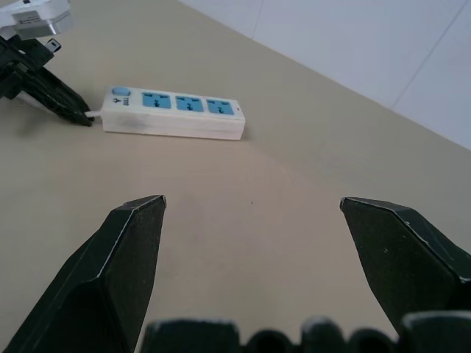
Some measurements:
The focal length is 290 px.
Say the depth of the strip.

Around 344 millimetres

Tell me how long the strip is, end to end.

Around 168 millimetres

